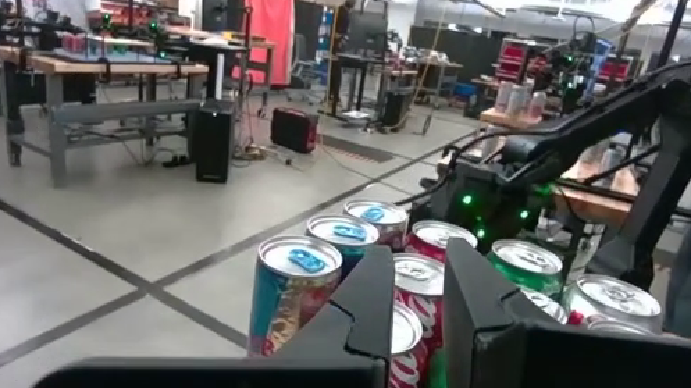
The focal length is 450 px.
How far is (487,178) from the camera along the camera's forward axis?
1.825 feet

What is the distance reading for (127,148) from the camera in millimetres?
3975

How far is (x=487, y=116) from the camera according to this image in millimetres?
2163

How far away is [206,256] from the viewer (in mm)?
2500

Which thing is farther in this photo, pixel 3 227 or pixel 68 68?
pixel 68 68

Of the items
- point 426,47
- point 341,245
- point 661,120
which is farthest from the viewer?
point 426,47

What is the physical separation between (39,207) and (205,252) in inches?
42.73

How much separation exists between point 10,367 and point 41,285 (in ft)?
1.707

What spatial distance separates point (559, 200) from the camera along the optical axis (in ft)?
5.346

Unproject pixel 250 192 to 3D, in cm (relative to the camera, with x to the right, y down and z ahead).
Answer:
(-72.8, -1.1, 349.0)

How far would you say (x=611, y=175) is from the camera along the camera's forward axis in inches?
69.56

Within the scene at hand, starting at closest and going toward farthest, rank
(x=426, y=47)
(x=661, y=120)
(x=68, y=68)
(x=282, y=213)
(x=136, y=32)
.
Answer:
(x=661, y=120), (x=68, y=68), (x=282, y=213), (x=136, y=32), (x=426, y=47)

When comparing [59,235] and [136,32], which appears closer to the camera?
[59,235]

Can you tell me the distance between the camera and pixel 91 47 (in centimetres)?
296.4

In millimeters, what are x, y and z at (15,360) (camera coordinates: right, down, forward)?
(-1160, 588, 1592)

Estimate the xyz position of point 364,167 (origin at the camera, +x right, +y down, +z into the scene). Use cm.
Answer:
(19.7, -26.7, 455.0)

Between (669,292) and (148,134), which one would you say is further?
(148,134)

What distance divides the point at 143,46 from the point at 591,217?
131.75 inches

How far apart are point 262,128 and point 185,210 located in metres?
2.341

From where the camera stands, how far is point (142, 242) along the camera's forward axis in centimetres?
251.5

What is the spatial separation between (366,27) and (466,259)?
5.794 m

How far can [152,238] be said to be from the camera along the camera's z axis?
2585 mm

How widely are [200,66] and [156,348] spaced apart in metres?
2.672
